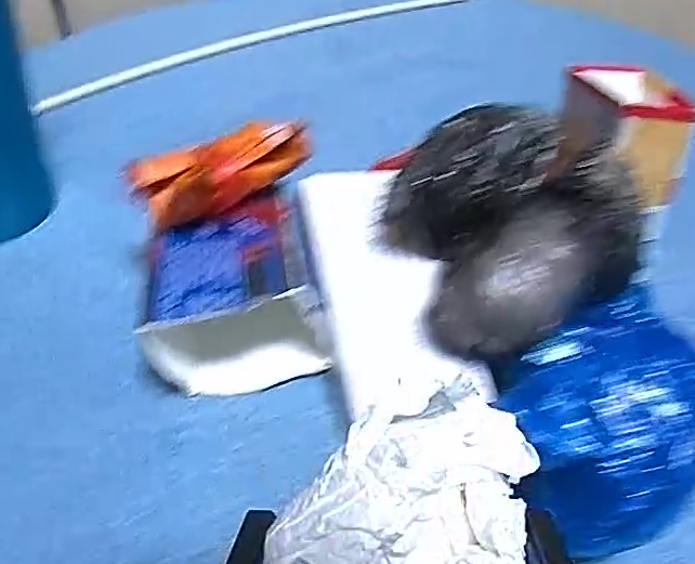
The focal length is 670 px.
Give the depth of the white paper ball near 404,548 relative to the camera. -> It's 0.094 m away.
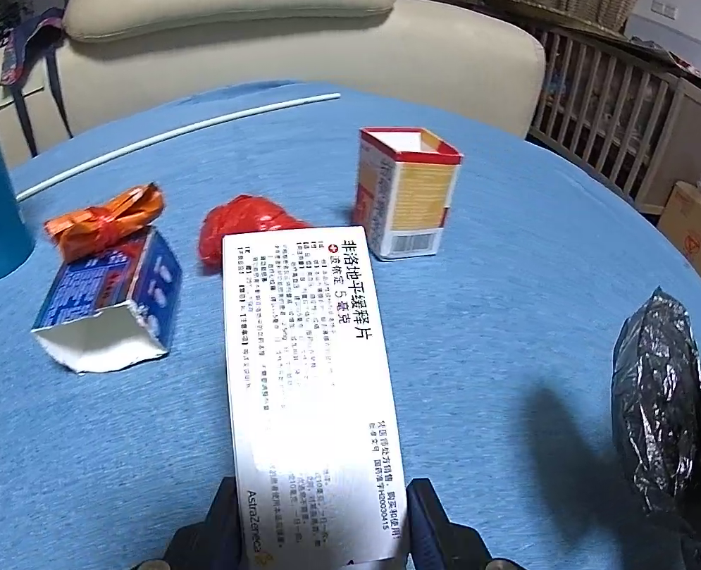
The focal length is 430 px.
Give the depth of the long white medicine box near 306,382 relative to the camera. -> It's 0.111 m away.
